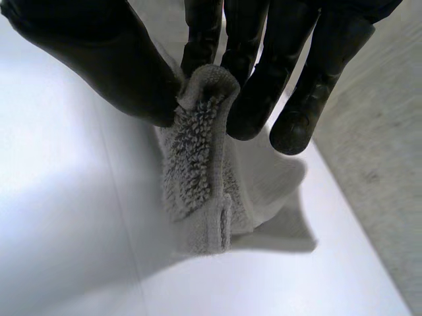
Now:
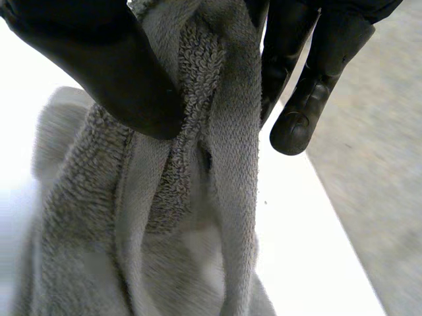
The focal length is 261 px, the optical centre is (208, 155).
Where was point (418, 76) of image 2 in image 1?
out of view
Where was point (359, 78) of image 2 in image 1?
out of view
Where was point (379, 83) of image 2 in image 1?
out of view
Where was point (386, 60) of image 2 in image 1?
out of view
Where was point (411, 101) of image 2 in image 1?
out of view
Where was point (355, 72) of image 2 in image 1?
out of view
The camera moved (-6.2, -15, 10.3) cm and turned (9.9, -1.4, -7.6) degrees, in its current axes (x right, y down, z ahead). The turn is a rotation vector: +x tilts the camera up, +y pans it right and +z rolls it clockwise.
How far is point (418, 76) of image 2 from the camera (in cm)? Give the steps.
Same point in image 1: out of view, so can't triangulate
Depth ≈ 56.0 cm
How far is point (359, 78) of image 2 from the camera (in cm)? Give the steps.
Same point in image 1: out of view, so can't triangulate
Depth ≈ 64.9 cm
